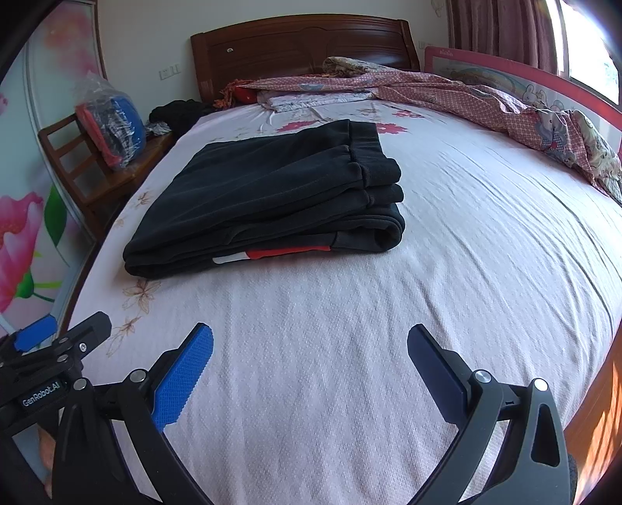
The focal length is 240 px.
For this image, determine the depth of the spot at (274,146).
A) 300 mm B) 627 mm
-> A) 300 mm
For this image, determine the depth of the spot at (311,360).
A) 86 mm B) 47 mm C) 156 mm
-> C) 156 mm
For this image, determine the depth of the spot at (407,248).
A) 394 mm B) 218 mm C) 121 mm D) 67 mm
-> B) 218 mm
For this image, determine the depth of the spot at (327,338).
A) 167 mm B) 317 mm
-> A) 167 mm
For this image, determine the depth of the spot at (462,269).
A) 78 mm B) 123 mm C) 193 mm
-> C) 193 mm
